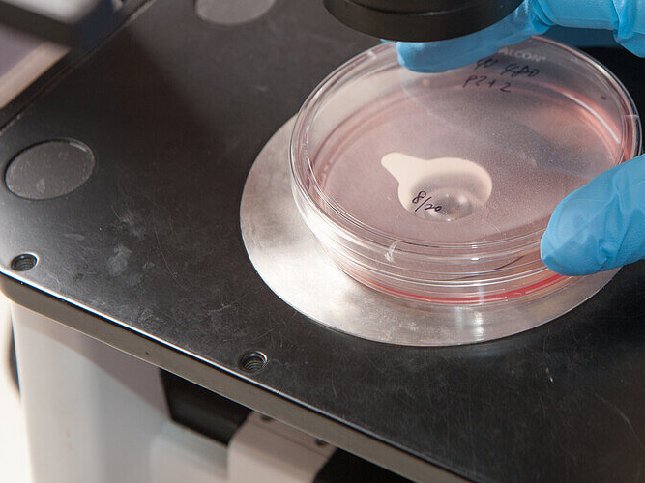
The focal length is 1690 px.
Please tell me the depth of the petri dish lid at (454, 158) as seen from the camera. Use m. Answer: 0.462 meters
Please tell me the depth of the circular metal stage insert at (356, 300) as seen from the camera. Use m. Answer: 0.433 meters
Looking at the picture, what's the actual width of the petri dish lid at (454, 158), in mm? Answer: 96 millimeters
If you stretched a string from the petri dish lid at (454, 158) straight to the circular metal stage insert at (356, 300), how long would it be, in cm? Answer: 5.2 centimeters
